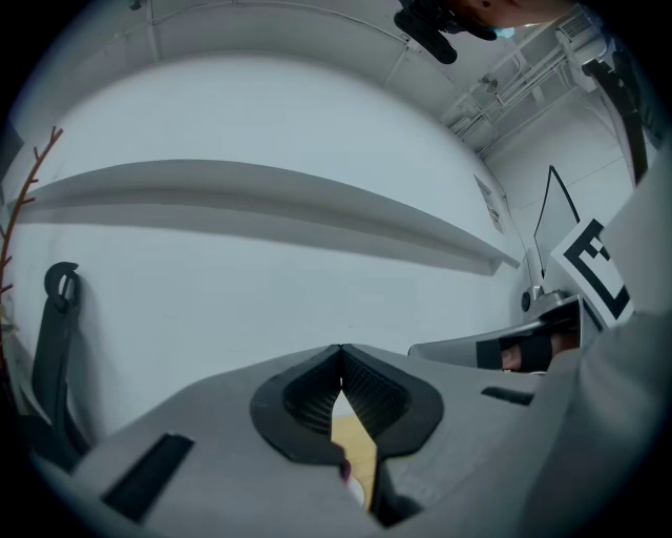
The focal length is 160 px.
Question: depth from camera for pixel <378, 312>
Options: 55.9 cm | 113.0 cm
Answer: 55.9 cm

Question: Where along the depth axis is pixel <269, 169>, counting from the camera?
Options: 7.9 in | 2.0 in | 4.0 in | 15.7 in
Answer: 15.7 in

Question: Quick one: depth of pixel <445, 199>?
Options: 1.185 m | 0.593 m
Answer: 0.593 m

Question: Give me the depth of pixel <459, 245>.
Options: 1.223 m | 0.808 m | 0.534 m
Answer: 0.808 m

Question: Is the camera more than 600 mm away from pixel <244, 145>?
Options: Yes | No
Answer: No

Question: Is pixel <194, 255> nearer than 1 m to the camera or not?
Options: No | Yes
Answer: Yes

